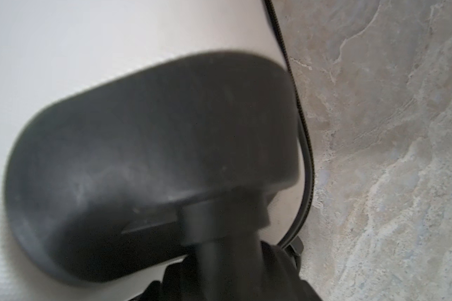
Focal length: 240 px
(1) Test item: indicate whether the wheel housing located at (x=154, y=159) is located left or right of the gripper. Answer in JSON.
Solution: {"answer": "left"}
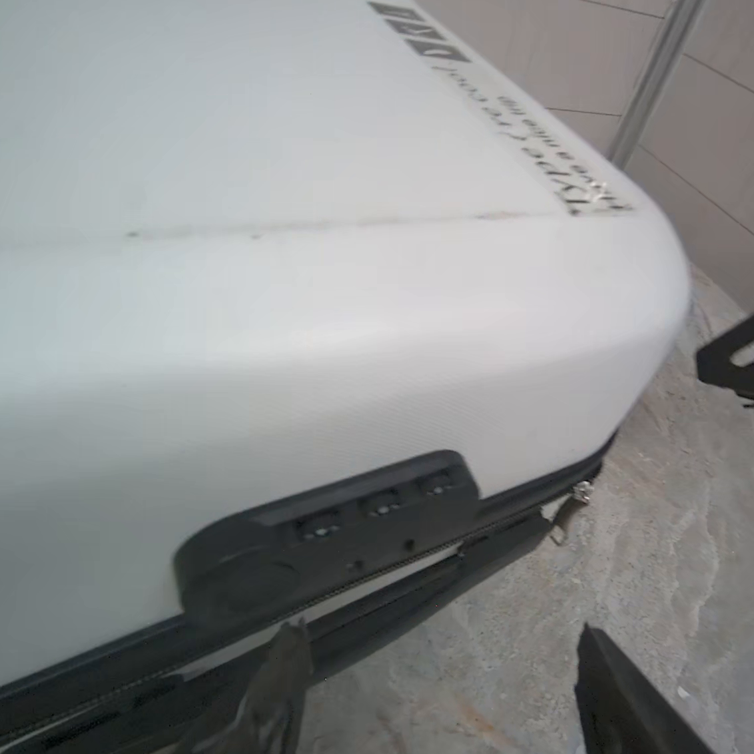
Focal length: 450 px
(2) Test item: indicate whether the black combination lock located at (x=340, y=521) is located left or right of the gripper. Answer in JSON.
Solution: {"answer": "left"}
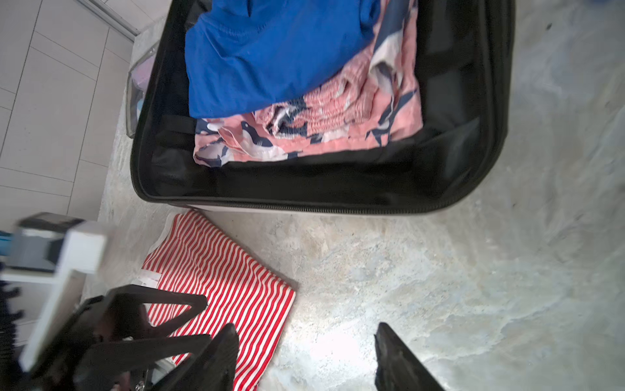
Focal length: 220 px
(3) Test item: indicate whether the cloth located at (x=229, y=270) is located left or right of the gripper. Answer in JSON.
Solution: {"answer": "left"}
